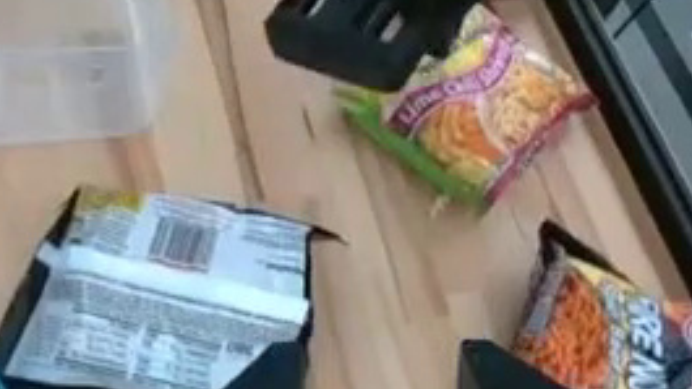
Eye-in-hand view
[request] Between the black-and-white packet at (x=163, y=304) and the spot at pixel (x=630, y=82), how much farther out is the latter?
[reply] 183 mm.
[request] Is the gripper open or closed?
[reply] The gripper is open.
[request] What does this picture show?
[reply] The picture shows a gripper's view of food packets and a clear plastic container on a wooden surface.
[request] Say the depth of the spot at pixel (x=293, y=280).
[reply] 398 mm.
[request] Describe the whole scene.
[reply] Three food packets lie on a light wooden surface, one of them showing its printed back with a barcode and the others showing colorful fronts. A clear plastic container sits at the top left, and a black object extends in from the top. Two dark gripper fingertips are visible along the bottom edge.
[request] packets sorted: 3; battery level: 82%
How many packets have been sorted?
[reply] 3 packets have been sorted.
